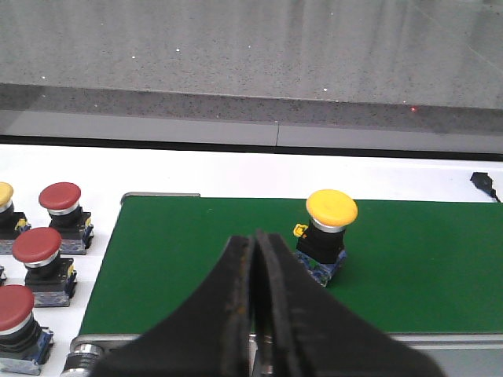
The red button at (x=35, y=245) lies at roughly 33.1 cm from the camera.
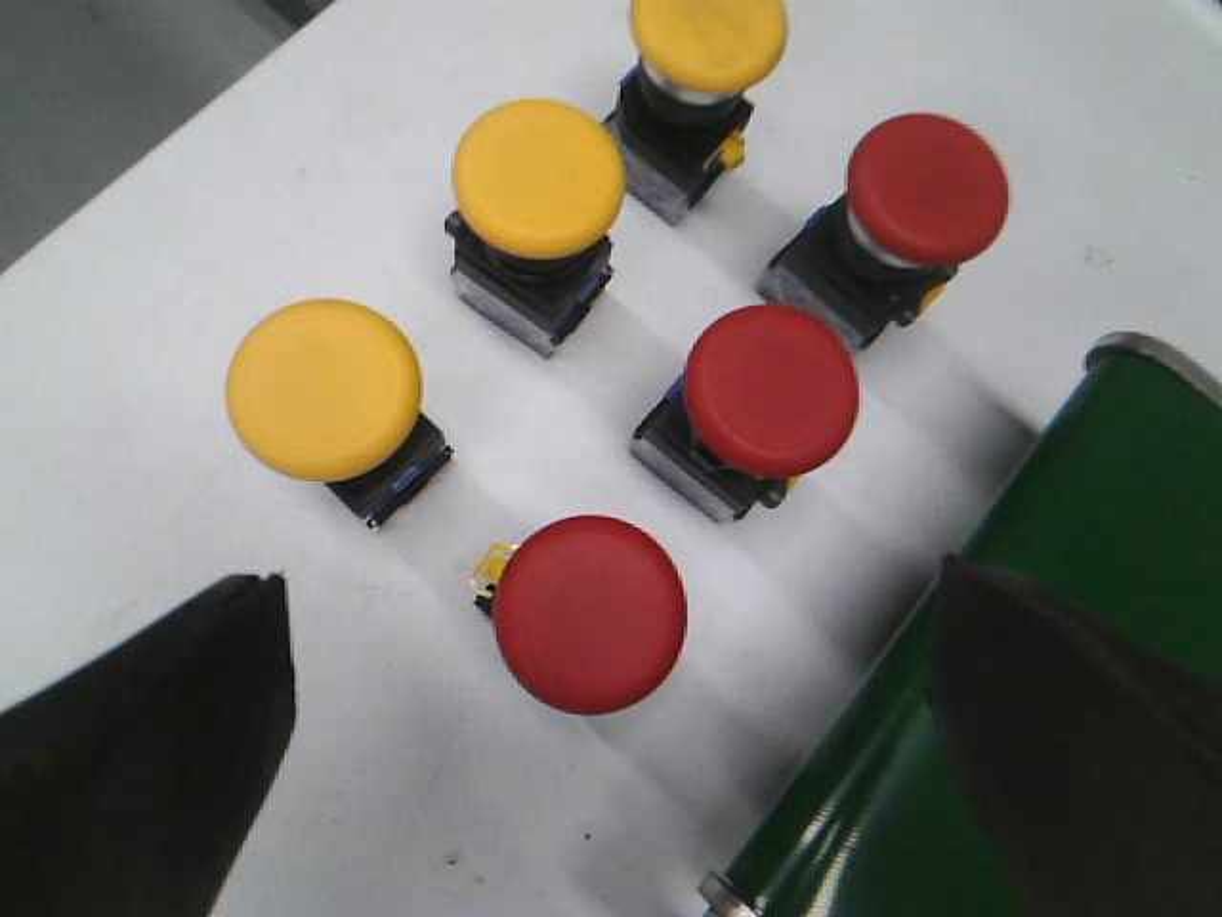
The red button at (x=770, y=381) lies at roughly 20.2 cm from the camera.
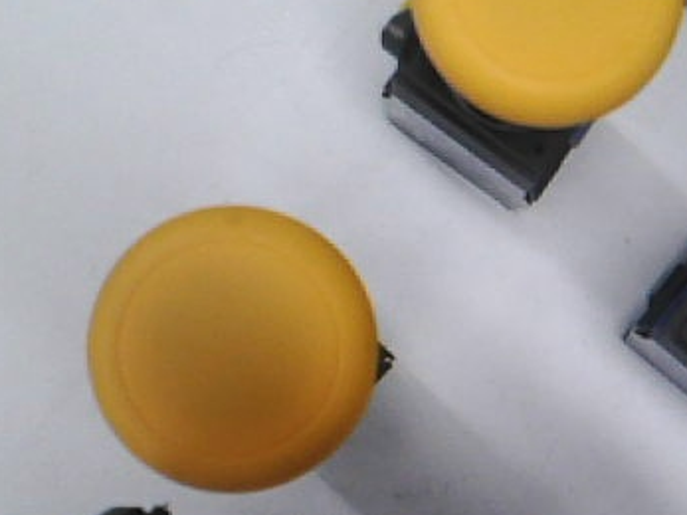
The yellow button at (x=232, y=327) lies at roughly 13.0 cm from the camera.
